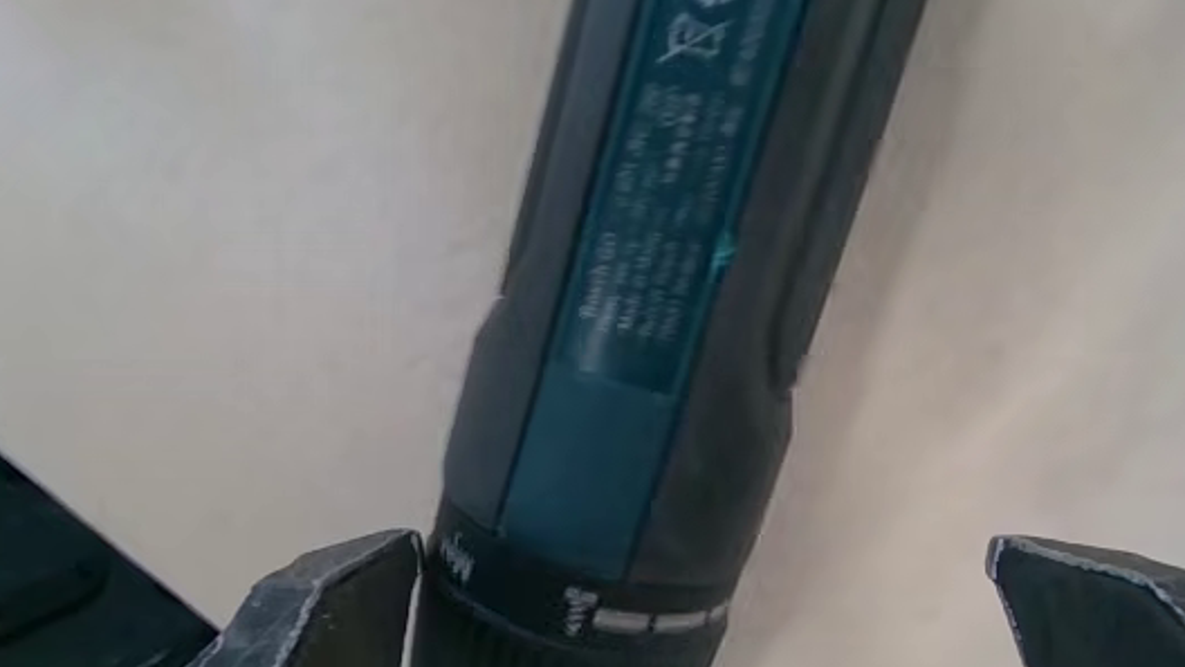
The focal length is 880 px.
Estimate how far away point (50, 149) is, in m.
0.124
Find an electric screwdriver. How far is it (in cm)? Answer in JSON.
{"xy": [735, 57], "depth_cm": 7.6}
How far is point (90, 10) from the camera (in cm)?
11.7
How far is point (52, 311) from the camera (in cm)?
13.0
